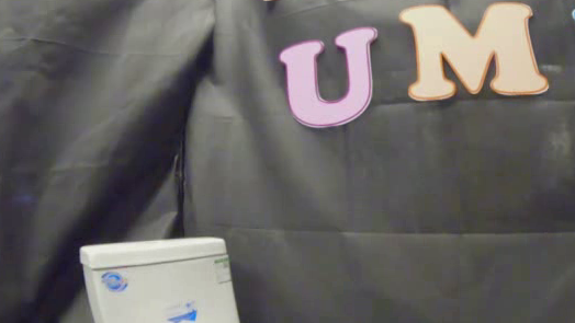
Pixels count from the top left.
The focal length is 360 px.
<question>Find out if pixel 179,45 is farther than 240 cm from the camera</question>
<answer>No.</answer>
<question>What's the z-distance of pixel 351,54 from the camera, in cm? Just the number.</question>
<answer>92.3</answer>
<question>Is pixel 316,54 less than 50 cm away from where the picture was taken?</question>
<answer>No.</answer>
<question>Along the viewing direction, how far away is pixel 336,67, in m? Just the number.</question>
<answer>0.947</answer>
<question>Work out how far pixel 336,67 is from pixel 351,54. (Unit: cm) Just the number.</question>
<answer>5.8</answer>
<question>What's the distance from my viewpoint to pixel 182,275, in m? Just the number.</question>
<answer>0.739</answer>
